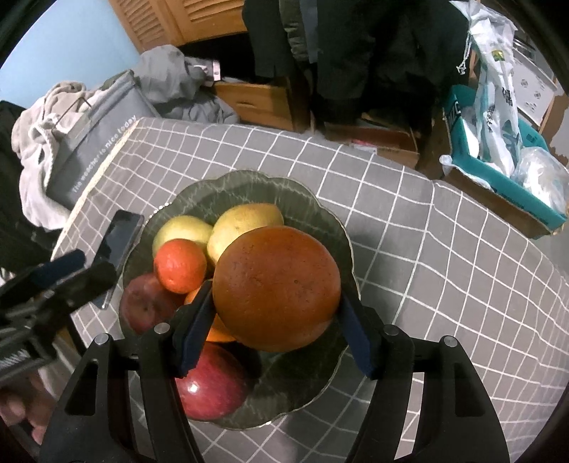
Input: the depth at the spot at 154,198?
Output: 12.0 inches
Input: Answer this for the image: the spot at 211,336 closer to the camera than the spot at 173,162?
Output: yes
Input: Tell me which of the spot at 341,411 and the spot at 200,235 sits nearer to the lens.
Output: the spot at 341,411
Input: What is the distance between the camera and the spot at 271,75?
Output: 16.8 inches
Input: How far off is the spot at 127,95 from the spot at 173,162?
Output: 10.2 inches
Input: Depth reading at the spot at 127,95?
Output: 13.5 inches
